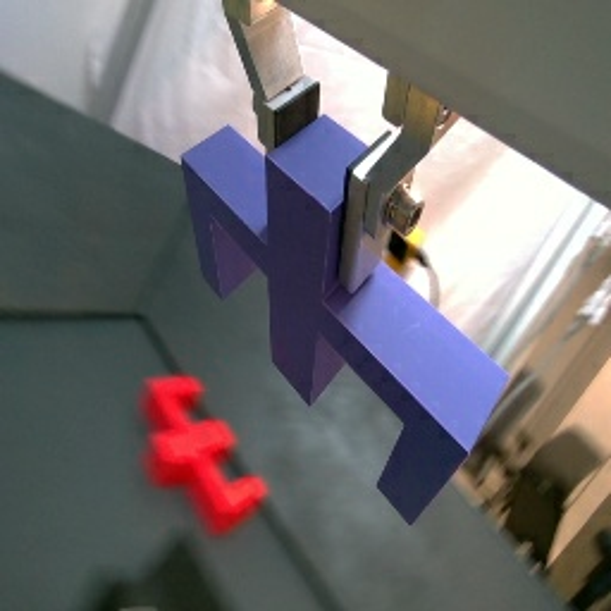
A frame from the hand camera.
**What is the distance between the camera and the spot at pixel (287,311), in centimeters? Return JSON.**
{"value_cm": 16.3}

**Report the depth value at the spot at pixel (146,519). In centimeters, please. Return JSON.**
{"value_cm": 36.1}

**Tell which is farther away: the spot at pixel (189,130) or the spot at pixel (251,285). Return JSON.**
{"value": "spot at pixel (189,130)"}

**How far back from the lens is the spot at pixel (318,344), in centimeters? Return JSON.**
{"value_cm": 16.0}

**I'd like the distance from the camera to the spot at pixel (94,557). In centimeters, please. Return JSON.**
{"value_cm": 30.8}

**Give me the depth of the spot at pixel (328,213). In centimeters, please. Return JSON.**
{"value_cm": 11.7}

